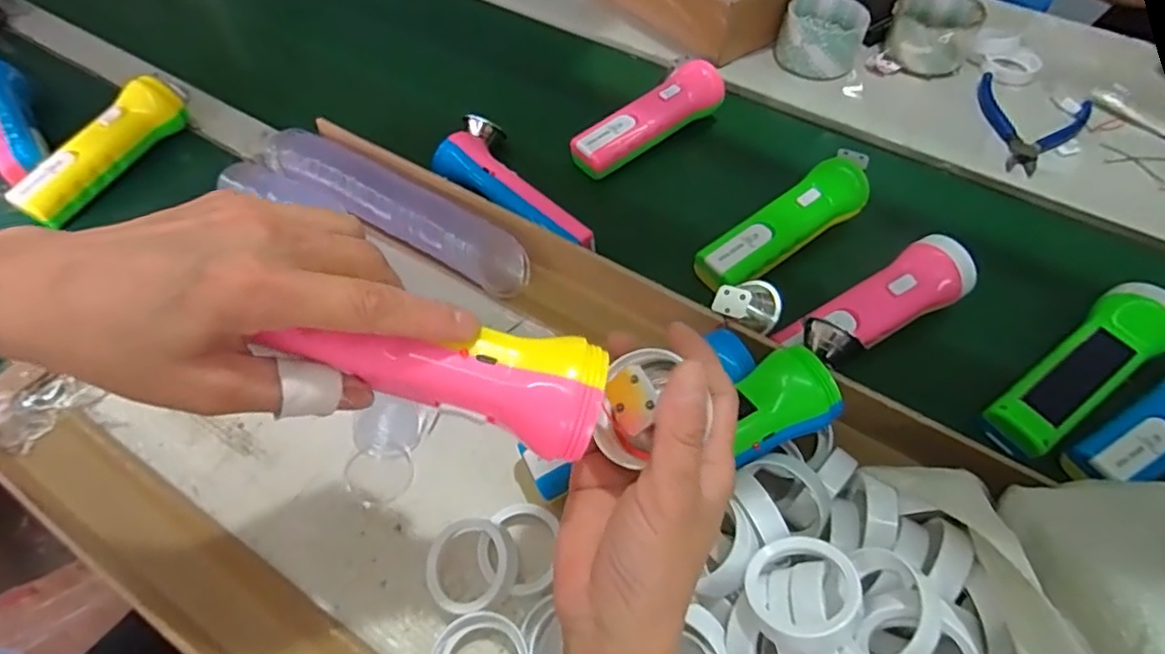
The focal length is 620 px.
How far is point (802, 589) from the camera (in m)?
0.297
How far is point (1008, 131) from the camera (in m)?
0.606
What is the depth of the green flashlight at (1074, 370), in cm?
43.6
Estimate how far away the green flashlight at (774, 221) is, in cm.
51.4
